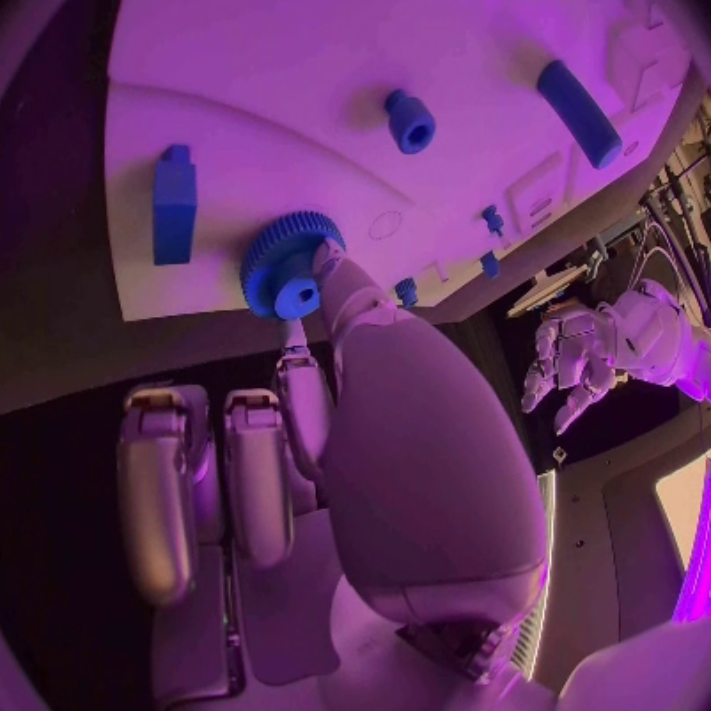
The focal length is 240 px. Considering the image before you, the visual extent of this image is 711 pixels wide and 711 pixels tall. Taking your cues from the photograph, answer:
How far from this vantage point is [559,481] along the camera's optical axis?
6.653 feet

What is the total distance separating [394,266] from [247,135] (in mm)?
154

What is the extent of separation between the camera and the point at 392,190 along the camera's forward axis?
0.118 meters

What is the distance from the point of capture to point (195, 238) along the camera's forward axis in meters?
0.088

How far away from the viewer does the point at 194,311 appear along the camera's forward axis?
132mm

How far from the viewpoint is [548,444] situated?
7.672 ft

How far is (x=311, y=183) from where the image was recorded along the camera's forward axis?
9.5 cm

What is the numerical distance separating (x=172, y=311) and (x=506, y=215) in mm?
275

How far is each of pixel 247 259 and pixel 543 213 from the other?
0.886 feet

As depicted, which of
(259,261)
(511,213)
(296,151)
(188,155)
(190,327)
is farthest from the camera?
(511,213)

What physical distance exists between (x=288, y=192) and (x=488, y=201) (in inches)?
5.99

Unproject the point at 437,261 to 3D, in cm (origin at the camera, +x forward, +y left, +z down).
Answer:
(22.2, -8.0, -7.5)

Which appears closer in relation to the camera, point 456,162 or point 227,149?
point 227,149

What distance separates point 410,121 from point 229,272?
0.108 meters

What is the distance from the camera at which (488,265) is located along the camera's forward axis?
25.5cm

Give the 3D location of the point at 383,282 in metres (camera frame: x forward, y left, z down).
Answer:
(0.220, -0.027, -0.055)

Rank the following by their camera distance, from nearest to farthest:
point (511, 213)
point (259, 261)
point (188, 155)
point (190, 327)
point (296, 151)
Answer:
point (188, 155), point (296, 151), point (259, 261), point (190, 327), point (511, 213)

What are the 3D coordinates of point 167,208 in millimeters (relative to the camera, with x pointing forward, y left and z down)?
(47, 50, -32)

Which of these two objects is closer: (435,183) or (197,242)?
(197,242)

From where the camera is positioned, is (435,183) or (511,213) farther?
(511,213)

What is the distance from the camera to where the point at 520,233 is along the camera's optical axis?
0.227 m

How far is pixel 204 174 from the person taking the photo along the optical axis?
67 millimetres

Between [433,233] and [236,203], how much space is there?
0.469 feet
